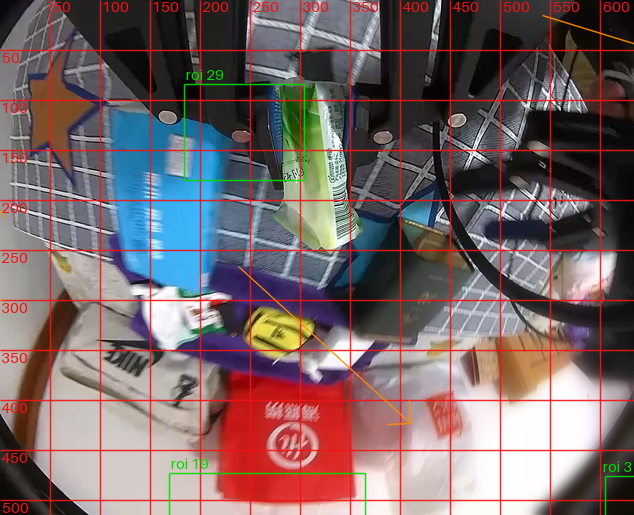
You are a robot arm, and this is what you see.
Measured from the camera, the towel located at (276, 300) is 0.244 m away.
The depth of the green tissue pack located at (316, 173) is 0.097 m.
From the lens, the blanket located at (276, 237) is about 0.236 m away.
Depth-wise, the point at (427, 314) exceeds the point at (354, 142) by 0.138 m.
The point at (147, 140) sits 0.116 m from the camera.
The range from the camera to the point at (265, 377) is 0.385 m.
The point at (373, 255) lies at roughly 0.250 m from the camera.
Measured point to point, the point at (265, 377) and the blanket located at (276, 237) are 0.291 m apart.
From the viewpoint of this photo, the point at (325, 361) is 0.305 m away.
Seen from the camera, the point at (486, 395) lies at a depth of 0.584 m.
